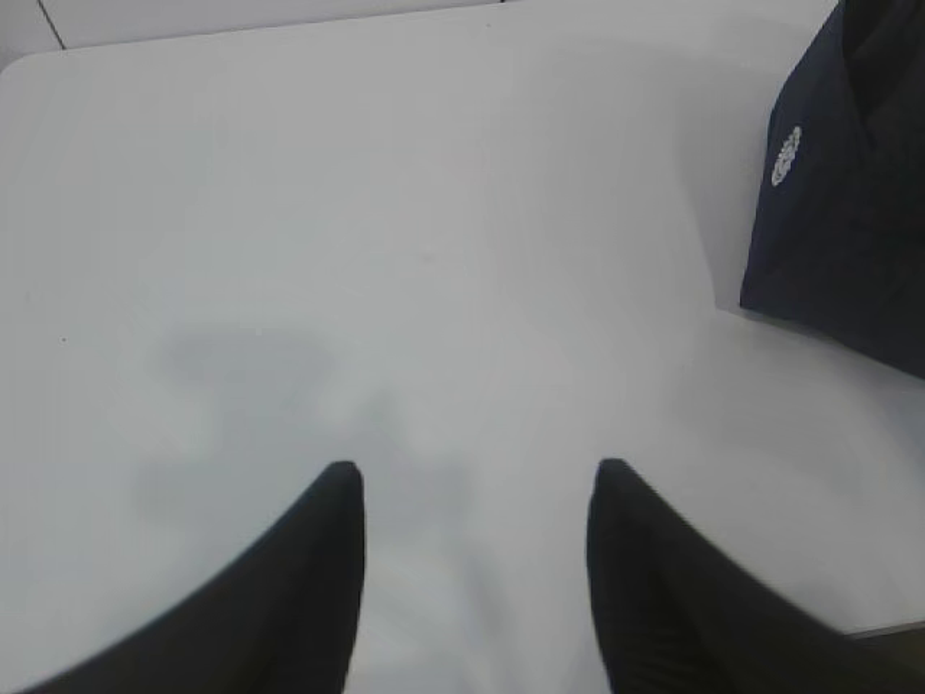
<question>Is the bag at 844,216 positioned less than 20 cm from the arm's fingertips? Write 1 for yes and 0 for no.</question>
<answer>0</answer>
